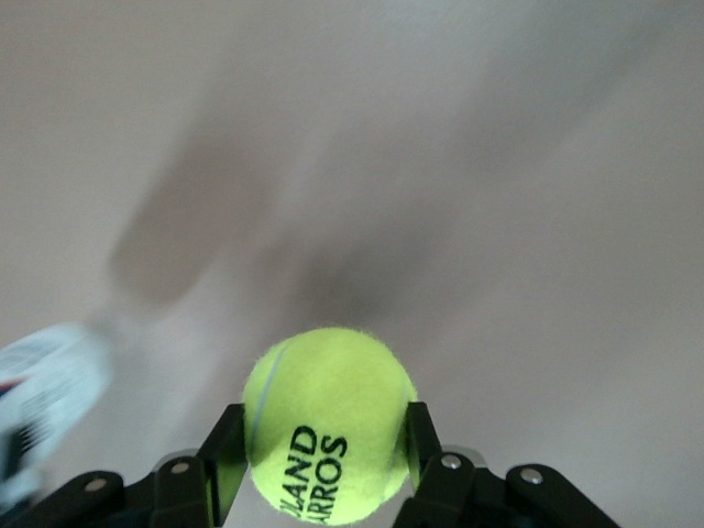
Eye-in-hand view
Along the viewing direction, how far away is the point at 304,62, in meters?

0.290

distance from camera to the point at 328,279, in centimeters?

36.1

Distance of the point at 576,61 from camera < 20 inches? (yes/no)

Yes.

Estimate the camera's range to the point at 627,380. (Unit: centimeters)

36.4

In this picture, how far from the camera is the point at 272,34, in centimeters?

28.5

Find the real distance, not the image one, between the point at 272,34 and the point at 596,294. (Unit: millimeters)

309

